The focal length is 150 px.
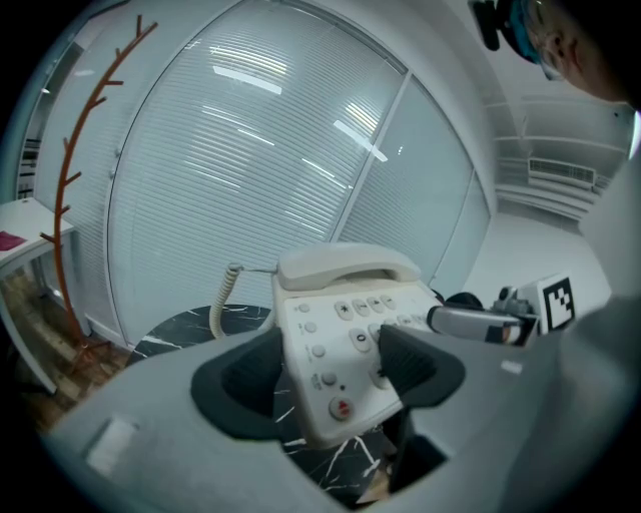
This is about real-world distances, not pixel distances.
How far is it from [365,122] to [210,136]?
746 millimetres

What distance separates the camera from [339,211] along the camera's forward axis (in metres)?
0.75

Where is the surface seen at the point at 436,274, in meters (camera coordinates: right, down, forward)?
(1.145, 0.181, 1.307)

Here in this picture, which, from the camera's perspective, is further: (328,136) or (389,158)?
(389,158)

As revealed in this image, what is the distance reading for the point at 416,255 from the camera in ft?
3.56

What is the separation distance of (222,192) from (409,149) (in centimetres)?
107.7

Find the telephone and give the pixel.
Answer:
(346, 332)

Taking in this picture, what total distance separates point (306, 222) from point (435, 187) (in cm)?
102.7

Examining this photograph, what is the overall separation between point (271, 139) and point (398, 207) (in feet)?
2.61

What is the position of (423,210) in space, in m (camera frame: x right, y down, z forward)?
(0.737, -0.331, 0.963)

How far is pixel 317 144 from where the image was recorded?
24.04 inches

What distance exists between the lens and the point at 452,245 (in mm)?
1278

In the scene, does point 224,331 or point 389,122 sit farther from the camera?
point 389,122

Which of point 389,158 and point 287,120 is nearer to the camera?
point 287,120

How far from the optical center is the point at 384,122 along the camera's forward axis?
65.1 cm

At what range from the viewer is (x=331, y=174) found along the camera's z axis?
0.68m

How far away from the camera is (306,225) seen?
72.5cm

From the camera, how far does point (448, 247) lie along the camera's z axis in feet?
4.12
